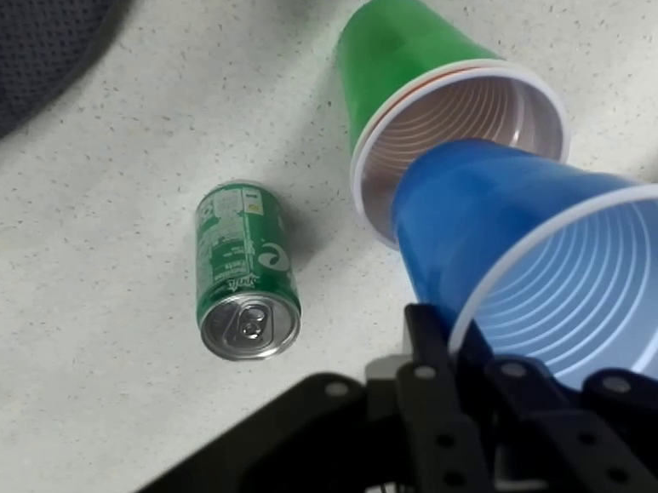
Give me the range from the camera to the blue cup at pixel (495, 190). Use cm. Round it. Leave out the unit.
17
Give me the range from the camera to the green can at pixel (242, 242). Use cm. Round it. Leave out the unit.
35
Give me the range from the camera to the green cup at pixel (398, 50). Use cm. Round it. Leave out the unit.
26
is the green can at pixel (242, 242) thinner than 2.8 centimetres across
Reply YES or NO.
NO.
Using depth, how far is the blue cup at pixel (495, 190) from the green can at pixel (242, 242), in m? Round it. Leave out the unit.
0.21
